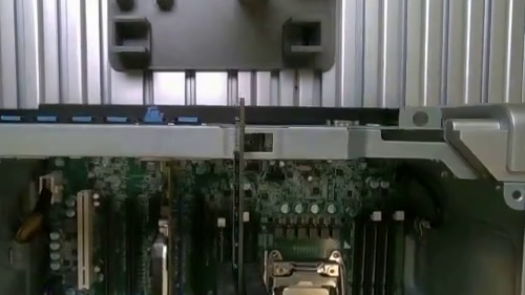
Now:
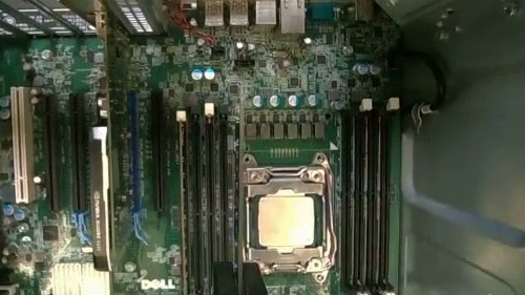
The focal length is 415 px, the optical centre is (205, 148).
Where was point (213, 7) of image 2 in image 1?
hidden
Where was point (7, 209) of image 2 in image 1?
[69, 292]
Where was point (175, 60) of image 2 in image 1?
[216, 170]
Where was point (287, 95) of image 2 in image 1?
[309, 202]
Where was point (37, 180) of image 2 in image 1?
[97, 269]
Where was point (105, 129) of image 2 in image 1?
[165, 248]
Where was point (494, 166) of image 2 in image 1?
out of view
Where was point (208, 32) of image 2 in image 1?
hidden
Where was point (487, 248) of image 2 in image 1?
out of view
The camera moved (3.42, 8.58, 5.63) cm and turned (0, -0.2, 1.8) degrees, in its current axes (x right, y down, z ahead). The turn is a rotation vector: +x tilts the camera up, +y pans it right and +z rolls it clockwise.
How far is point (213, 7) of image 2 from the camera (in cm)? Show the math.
Same point in image 1: hidden, so can't triangulate
Estimated depth ≈ 29.5 cm
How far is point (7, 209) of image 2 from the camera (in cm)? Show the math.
Same point in image 1: (69, 292)
Lens distortion: small
Corrected for the turn = (69, 292) rotated by (0, 0.2, -1.8) degrees = (75, 296)
Shift in y = 296 − 209 = 87 px
Pixels from centre = 296 − 148 = 148 px
Depth = (focal length × move down − pixels from centre × move ahead) ÷ shift = (415 × 8.58 − 148 × 5.63) ÷ 87 = (3560.7 − 833.24) ÷ 87 = 2727.46 ÷ 87 = 31.4 cm
